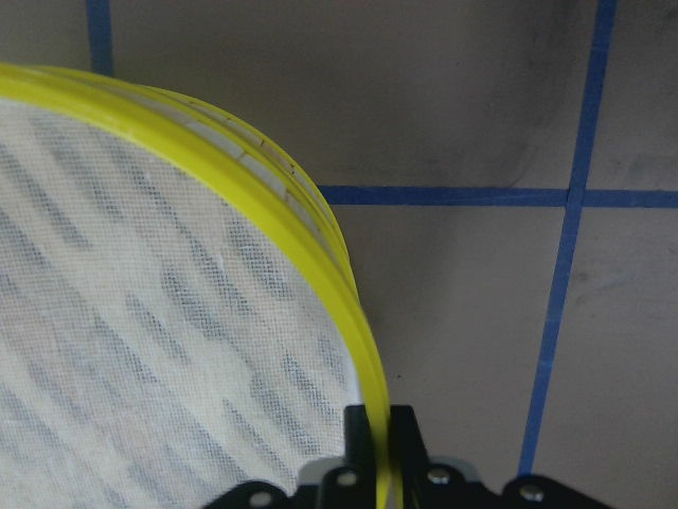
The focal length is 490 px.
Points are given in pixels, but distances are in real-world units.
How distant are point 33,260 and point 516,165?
0.735 ft

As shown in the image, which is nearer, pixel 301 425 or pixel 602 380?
pixel 301 425

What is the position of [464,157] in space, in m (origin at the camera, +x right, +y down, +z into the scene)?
(0.063, -0.049, 0.257)

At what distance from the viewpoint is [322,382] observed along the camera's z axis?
170 mm

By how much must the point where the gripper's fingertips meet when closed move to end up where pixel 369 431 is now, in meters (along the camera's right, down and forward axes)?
(-0.004, -0.009, -0.019)

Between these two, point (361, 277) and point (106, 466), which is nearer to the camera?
point (106, 466)

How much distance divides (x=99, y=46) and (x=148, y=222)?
4.72 inches

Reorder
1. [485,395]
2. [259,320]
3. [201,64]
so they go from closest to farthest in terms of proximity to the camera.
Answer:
1. [259,320]
2. [201,64]
3. [485,395]

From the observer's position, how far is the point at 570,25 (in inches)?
9.61

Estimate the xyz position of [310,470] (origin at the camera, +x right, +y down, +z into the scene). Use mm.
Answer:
(-9, 55, 123)

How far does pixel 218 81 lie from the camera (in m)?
0.232

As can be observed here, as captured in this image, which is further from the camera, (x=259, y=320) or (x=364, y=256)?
(x=364, y=256)

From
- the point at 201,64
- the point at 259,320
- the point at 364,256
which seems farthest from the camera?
the point at 364,256

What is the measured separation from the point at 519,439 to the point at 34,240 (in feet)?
0.968

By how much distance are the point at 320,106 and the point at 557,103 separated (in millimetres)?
124

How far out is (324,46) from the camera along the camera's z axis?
0.233 m

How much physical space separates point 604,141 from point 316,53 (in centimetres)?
16.1

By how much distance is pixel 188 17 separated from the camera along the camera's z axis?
0.730 ft

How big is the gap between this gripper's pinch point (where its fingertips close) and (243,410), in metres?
0.050

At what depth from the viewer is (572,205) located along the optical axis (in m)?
0.273

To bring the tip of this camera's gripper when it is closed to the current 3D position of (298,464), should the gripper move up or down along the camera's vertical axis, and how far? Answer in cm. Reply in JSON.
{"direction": "down", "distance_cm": 1.9}

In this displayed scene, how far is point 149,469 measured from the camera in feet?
0.586

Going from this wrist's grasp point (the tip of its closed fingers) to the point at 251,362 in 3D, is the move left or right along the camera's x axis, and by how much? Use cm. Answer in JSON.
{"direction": "left", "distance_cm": 4.3}

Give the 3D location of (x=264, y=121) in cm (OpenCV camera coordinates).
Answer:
(-4.0, -6.4, 24.0)

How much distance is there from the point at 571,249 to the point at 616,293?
0.143ft

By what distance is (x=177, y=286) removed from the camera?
0.160m

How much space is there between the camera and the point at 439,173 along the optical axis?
258mm
